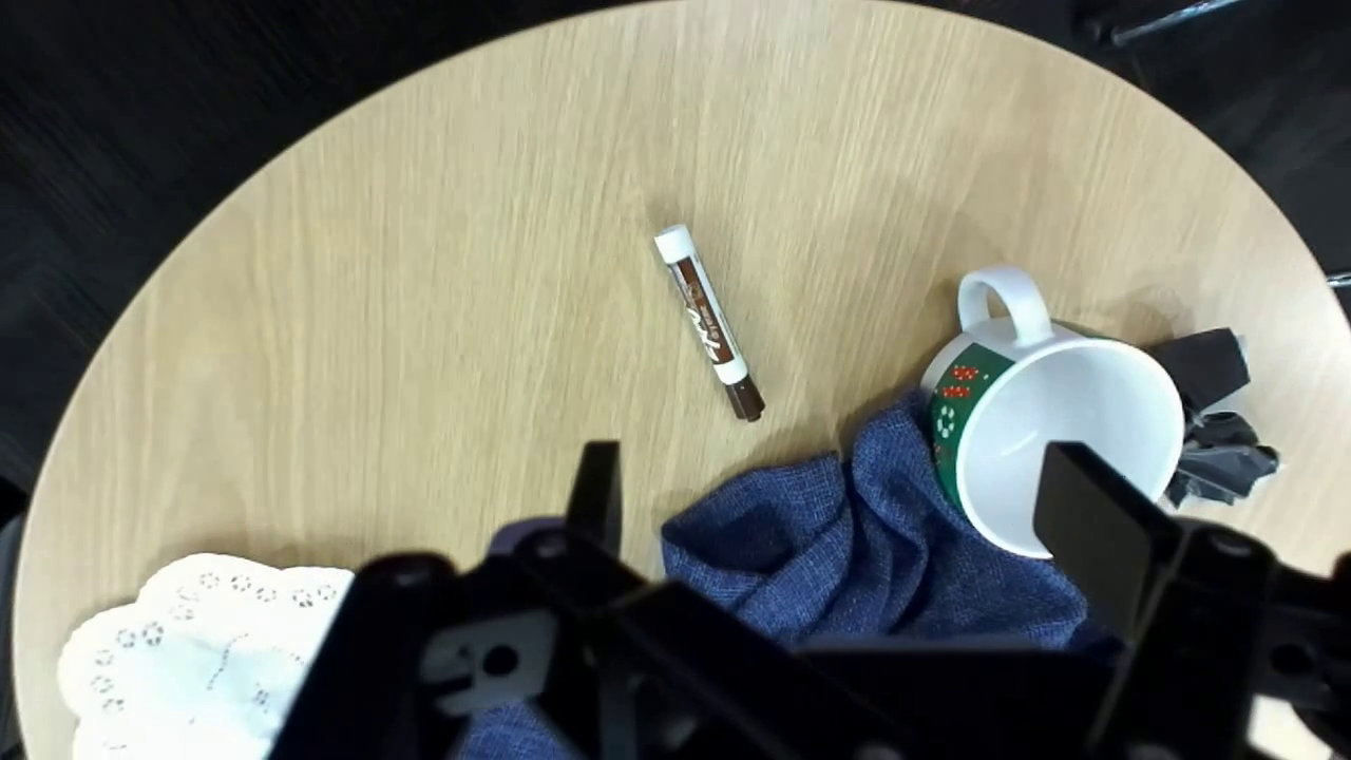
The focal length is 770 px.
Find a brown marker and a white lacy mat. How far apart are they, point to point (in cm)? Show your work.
Brown marker: pixel (709, 323), depth ≈ 41.7 cm
White lacy mat: pixel (179, 664), depth ≈ 45.0 cm
Gap across the image ≈ 36.3 cm
Depth gap = 45.0 − 41.7 = 3.3 cm
Distance = √(gap across the image² + depth gap²) = √(36.3² + 3.3²) = 36.4 cm
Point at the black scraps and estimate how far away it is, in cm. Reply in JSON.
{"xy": [1202, 365], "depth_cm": 43.2}
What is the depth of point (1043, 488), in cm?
15.8
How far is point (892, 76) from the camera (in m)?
0.402
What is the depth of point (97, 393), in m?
0.403
